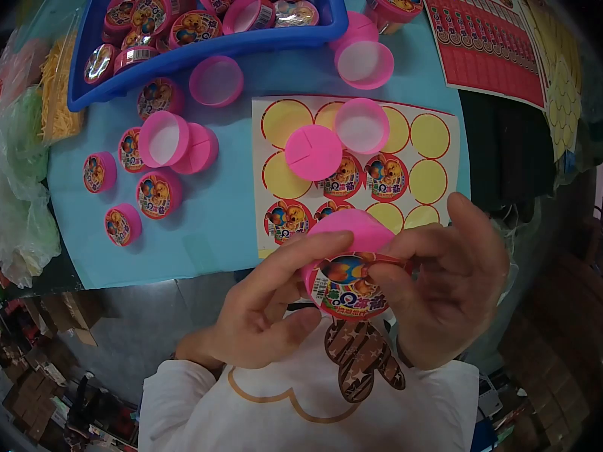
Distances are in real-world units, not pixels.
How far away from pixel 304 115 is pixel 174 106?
6.55 inches

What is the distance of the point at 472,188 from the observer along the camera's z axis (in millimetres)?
282

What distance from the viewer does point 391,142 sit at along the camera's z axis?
26.6cm

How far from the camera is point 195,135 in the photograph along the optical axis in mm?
237

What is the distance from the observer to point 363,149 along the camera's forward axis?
0.870 ft

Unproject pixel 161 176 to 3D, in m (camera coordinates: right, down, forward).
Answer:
(-0.177, -0.065, 0.250)

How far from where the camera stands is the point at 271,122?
0.817 feet

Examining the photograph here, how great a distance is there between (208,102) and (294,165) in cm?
12.8

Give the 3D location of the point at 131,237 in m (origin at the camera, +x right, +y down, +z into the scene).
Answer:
(-0.253, 0.015, 0.276)

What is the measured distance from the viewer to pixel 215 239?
29.9cm

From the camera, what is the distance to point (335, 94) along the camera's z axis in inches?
9.73

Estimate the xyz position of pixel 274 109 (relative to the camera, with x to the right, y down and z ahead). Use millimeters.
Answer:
(-29, -135, 242)

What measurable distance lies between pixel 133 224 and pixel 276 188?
0.22m

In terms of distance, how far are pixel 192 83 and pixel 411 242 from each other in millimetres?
280

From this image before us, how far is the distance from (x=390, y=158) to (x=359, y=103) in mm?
82

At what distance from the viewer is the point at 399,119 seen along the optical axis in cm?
25.4

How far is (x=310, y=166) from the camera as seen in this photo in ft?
0.83
